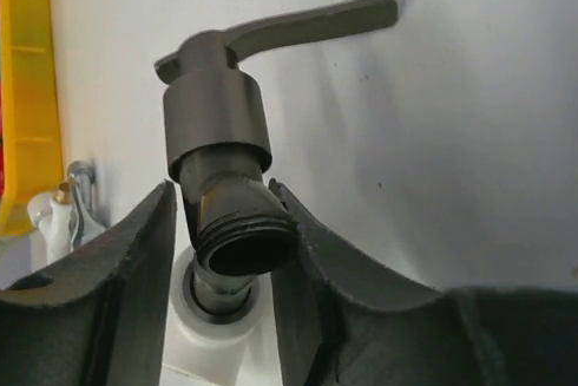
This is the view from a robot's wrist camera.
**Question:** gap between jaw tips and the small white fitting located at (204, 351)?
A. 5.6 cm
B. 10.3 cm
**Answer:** A.

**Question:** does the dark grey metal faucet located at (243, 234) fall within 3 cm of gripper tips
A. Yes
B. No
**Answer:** B.

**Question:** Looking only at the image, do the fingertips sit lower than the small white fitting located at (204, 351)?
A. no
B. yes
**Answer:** A.

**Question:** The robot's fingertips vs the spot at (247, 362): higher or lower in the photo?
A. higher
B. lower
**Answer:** A.

